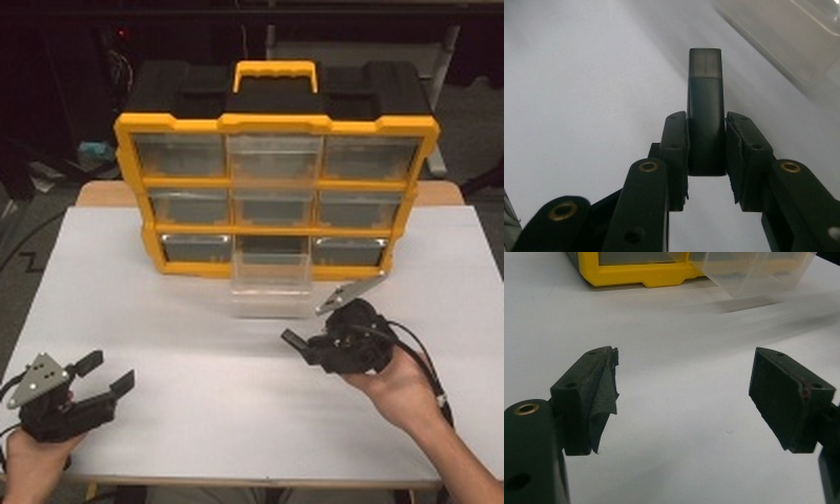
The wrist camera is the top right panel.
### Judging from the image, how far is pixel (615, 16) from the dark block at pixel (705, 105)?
188 millimetres

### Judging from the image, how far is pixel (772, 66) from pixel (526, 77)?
229 millimetres

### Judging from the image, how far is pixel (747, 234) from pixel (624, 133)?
123 millimetres

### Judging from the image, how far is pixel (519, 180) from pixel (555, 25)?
155 millimetres

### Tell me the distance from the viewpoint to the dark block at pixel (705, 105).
94 millimetres

